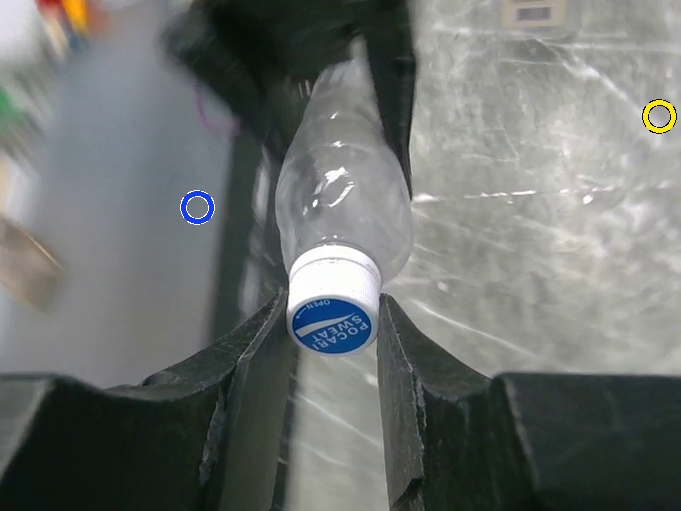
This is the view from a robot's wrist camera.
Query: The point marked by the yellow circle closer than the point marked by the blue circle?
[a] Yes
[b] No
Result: [a]
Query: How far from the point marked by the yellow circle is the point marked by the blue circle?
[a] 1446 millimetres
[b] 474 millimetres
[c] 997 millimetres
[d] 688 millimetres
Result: [b]
